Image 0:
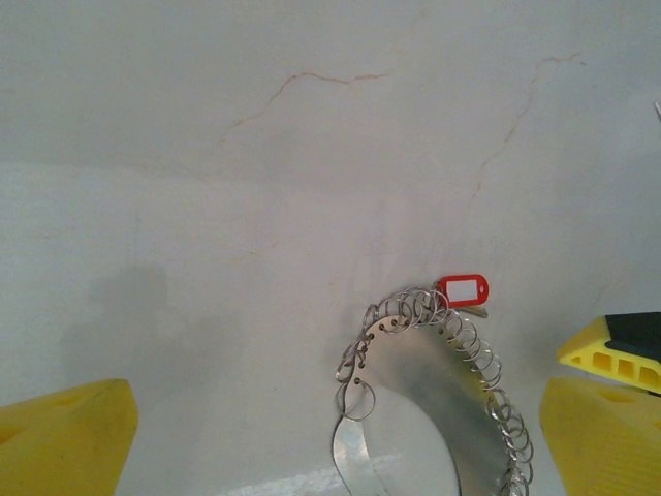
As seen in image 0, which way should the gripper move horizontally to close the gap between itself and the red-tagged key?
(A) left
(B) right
B
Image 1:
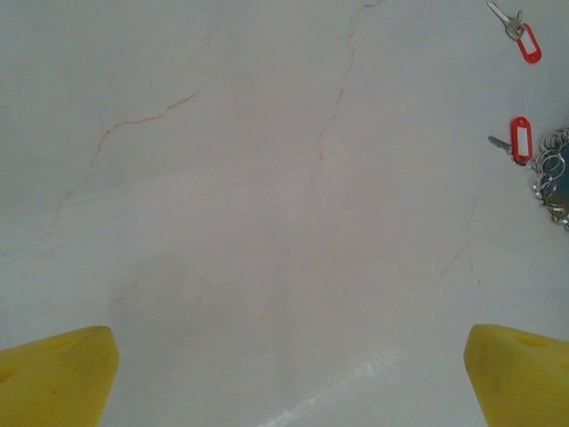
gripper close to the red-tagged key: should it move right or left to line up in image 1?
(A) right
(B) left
A
